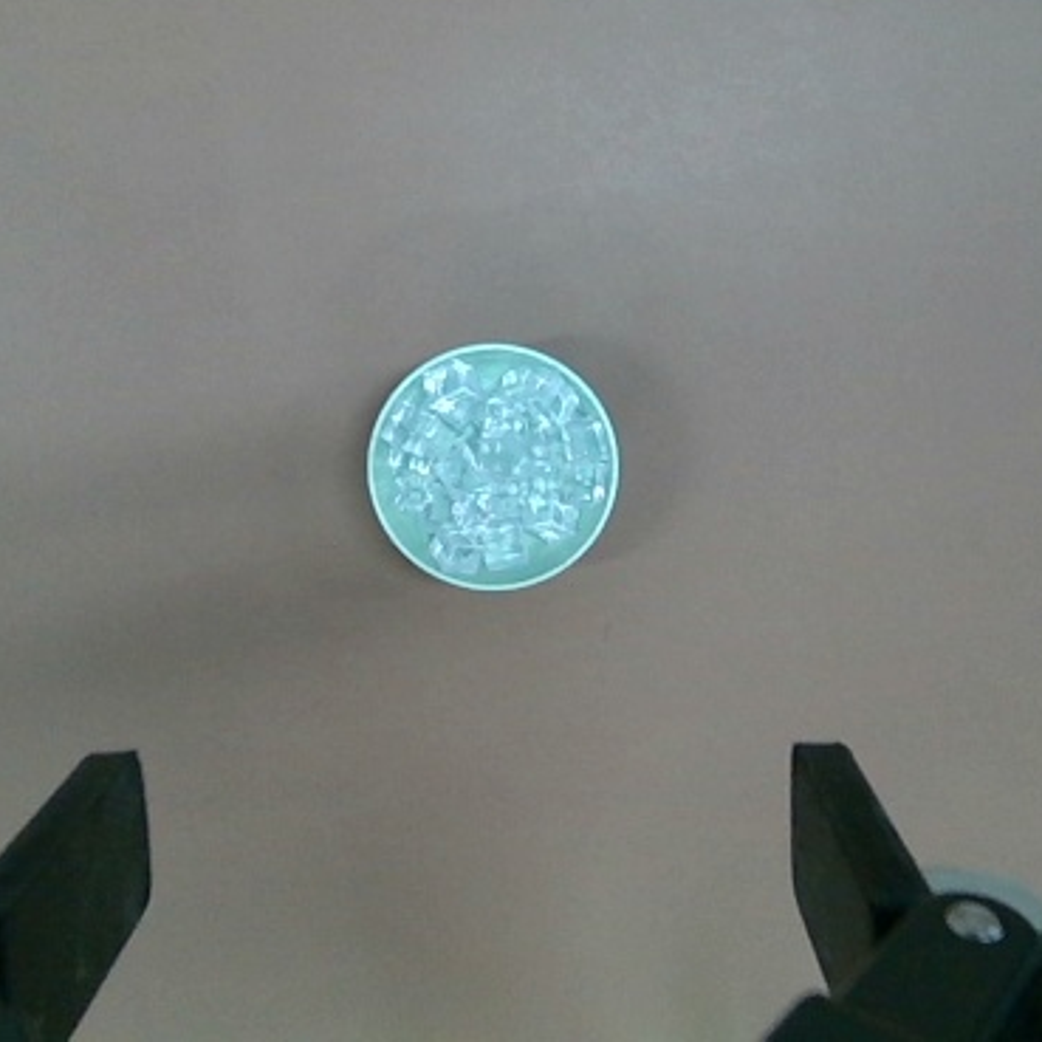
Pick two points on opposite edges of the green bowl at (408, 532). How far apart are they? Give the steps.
Real size ≈ 13.4 cm
Edges: (494, 345), (494, 591)
Size in the image = 591 - 345 = 246 px
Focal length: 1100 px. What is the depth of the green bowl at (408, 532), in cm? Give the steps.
Depth = focal length · real size / size in the image = 1100 · 13.4 / 246 = 59.9 cm
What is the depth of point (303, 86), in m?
0.613
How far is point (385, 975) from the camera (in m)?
0.673
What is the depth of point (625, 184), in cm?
62.2
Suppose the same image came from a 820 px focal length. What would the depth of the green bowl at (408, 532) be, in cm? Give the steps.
Depth = focal length · real size / size in the image = 820 · 13.4 / 246 = 44.7 cm
